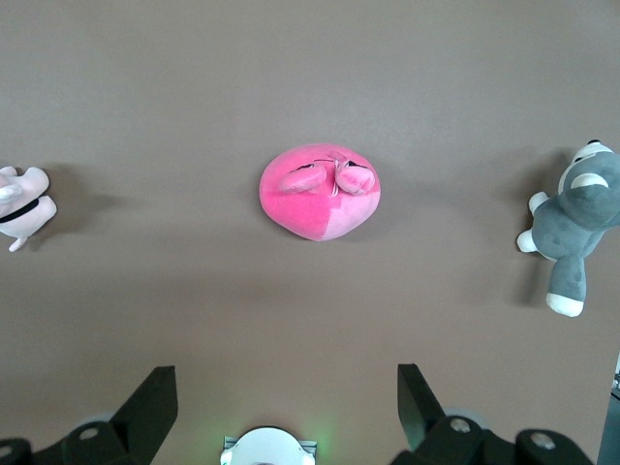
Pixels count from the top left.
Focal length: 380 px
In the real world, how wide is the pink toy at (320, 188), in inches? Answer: Around 6.8 inches across.
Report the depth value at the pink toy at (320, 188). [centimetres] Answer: Looks like 51.7 centimetres.
